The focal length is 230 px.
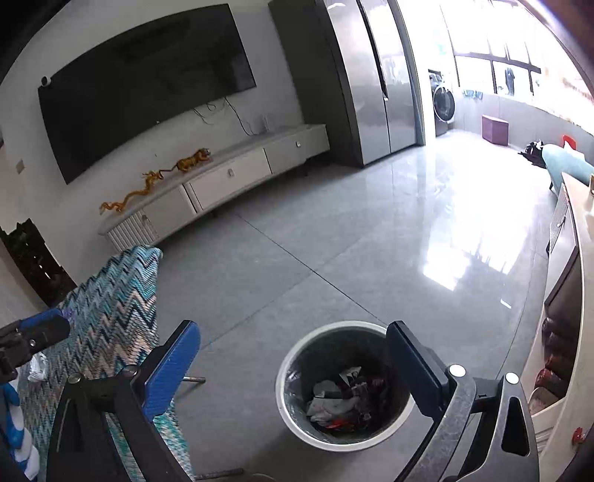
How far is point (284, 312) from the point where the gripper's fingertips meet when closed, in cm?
70.8

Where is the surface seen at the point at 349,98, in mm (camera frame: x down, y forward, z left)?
(-1121, 1275, -394)

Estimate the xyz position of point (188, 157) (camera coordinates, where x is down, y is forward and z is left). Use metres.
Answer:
(-0.684, 1.330, 0.711)

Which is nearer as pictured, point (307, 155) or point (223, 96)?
point (223, 96)

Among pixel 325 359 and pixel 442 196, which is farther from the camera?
pixel 442 196

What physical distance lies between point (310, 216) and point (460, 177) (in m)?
1.188

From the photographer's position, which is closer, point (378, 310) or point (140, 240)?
point (378, 310)

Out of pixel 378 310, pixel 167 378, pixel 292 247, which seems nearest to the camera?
pixel 167 378

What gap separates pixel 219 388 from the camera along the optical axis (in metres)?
0.631

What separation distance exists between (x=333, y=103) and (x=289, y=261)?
4.204 feet

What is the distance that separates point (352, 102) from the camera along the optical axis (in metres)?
1.283

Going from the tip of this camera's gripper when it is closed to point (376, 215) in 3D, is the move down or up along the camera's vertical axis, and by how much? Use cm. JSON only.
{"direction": "up", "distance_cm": 26.2}

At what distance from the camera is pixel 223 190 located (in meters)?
1.424

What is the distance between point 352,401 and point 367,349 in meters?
0.118

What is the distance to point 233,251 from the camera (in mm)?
1192

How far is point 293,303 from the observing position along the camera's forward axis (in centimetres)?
84.3

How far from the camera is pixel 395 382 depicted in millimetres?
379

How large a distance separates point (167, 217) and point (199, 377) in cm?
102.6

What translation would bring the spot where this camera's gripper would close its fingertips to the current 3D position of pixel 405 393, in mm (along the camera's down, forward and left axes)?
(205, 191, -199)

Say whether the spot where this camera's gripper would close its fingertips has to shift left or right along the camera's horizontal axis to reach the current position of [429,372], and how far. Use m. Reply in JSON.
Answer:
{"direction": "right", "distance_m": 0.050}

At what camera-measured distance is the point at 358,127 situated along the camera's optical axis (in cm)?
140.7

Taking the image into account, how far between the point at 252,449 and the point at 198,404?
9.52 inches

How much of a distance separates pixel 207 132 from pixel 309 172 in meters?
0.883

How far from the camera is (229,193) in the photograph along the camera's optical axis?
1463mm

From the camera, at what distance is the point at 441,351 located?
548 millimetres

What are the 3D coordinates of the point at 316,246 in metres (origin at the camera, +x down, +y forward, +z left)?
(-0.057, 1.062, -0.109)

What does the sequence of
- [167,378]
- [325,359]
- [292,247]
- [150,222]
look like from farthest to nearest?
1. [150,222]
2. [292,247]
3. [325,359]
4. [167,378]
